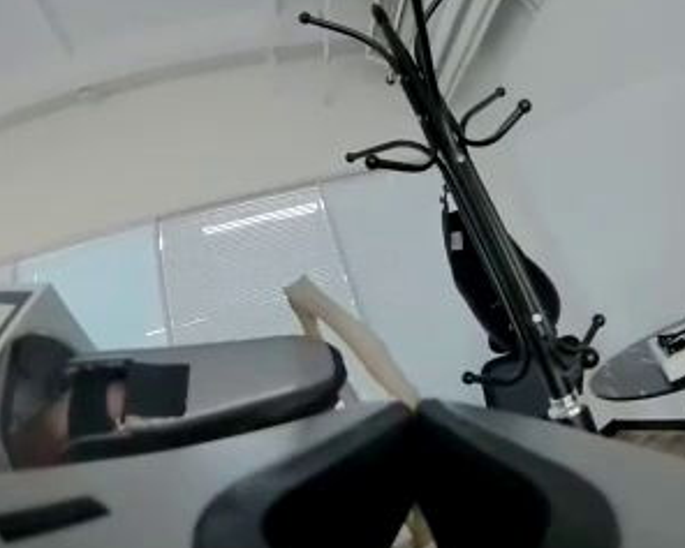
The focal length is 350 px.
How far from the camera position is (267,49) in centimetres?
237.2

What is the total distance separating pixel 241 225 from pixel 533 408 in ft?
6.11

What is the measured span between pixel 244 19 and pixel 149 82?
91.1 centimetres

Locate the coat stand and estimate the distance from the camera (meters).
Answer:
(473, 197), 0.449 meters

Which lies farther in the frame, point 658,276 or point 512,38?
point 512,38

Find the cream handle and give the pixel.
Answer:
(350, 336)

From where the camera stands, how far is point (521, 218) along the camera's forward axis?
2254mm

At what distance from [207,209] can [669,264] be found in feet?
8.74

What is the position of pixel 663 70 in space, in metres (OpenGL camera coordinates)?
(1.390, 0.882, -0.970)

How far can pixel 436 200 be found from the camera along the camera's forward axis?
7.537 ft

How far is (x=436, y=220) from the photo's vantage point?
2.25 m

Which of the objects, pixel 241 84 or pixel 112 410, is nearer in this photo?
pixel 112 410

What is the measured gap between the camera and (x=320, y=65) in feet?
8.35

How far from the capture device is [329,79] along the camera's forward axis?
2.52m

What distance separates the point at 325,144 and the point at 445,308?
4.562 feet

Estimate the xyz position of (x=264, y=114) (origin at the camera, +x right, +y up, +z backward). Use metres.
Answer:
(-0.596, 1.142, -2.399)

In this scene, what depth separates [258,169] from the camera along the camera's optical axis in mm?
2280

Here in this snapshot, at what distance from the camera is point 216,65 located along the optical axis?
7.940 feet

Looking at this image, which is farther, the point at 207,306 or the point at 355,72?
the point at 355,72
